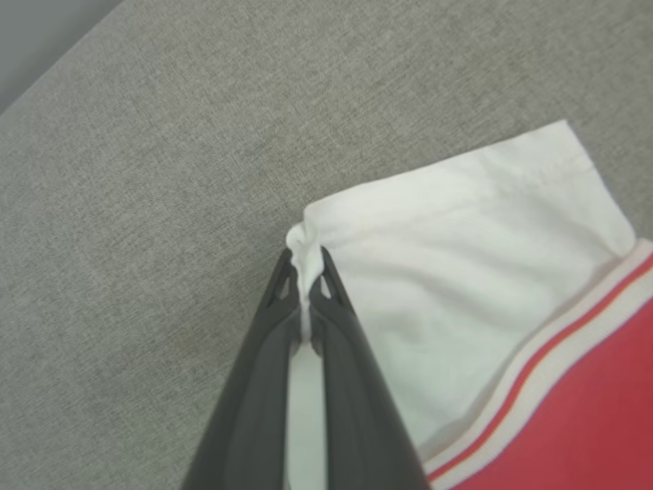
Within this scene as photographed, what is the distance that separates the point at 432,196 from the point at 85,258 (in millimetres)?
148

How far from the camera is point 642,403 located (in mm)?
128

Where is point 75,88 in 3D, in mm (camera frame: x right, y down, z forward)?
(-116, -73, 139)

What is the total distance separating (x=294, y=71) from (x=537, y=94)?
0.301ft

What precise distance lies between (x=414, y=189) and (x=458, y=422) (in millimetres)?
87

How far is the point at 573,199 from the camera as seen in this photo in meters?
0.126

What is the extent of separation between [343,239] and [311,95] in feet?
0.192

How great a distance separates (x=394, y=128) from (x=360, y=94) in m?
0.019

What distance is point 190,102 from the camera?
0.436 ft

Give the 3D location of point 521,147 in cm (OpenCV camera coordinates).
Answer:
(7.1, -3.6, 12.6)

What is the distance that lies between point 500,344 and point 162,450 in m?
0.143

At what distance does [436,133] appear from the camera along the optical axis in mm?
127

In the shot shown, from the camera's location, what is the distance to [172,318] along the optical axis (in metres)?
0.134

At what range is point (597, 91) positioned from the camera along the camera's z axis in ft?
0.410

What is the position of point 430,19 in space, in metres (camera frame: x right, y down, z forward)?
(0.040, -0.087, 0.127)

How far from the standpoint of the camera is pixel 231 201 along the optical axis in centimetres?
13.1

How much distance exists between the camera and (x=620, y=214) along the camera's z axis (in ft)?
0.409

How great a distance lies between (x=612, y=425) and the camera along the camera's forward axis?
12.9 centimetres
